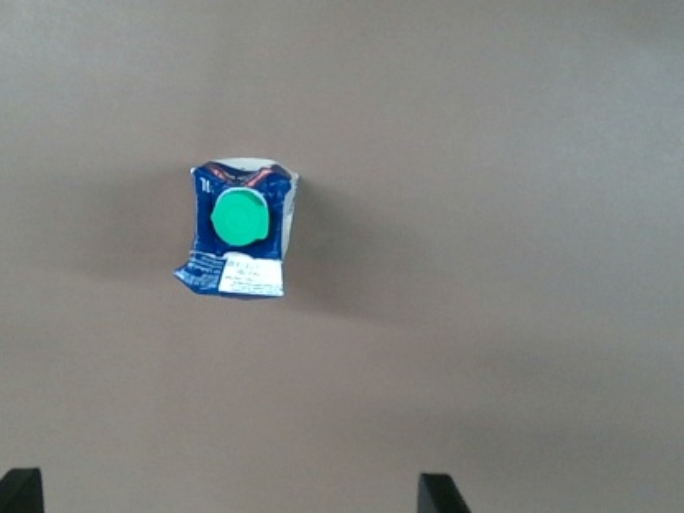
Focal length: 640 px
What distance is there between pixel (630, 209) and pixel (622, 439)? [inches] Round it. Format: JSON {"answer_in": 9}
What distance is there between pixel (135, 329) and pixel (235, 184)? [inches] Round it. Format: JSON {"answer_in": 10}
What distance is there between pixel (541, 393) and pixel (658, 505)? [inches] Round it. Format: JSON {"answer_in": 6}
does the camera sit more than 40 in from pixel (541, 393)
Format: JSON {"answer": false}
Checking: how far is pixel (658, 505) from my camera right now? [inches] Round it. Format: JSON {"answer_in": 25}
Say the depth of pixel (135, 329). [inches] Round it. Format: JSON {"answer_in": 22}
What depth would a depth sensor at the camera report for pixel (630, 209)? [inches] Round it. Format: JSON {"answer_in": 23}
How much larger is the depth of pixel (622, 439) than that of pixel (235, 184)? [inches] Round it. Format: JSON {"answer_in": 10}
